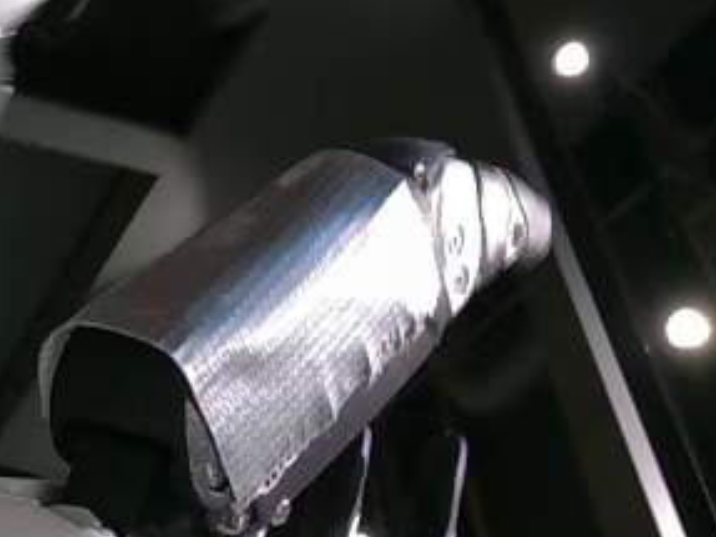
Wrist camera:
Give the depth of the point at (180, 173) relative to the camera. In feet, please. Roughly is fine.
14

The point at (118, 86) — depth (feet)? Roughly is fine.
13

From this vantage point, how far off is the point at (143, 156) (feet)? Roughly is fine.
13

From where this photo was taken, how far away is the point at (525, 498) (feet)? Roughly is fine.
13

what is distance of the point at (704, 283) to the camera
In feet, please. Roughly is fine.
12

